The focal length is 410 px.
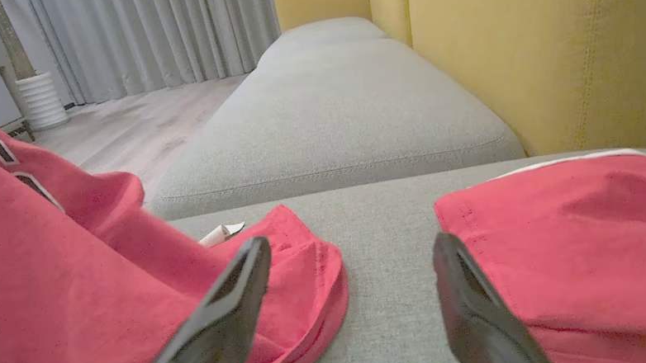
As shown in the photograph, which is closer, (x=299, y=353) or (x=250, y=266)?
(x=250, y=266)

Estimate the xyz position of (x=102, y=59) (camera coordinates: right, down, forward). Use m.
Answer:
(-1.815, -1.000, 3.532)

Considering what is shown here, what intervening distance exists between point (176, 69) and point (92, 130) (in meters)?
1.137

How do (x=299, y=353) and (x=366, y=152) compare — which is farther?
(x=366, y=152)

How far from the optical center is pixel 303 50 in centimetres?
142.9

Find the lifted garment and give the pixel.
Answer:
(7, 256)

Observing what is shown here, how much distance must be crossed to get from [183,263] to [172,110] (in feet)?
8.939

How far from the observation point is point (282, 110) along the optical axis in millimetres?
730

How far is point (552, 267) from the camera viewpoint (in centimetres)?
20.7

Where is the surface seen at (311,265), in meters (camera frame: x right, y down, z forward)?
(-0.007, 0.055, 0.264)

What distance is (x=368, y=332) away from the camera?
0.227 metres

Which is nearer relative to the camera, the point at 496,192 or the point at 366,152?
the point at 496,192

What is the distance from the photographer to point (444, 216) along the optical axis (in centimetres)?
27.3

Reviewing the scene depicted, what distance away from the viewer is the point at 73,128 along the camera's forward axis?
2.865 metres

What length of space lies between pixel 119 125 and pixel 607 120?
2.721m

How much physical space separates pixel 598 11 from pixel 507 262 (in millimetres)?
380

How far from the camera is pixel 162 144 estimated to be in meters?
2.078

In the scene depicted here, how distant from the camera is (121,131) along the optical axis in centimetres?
247.6
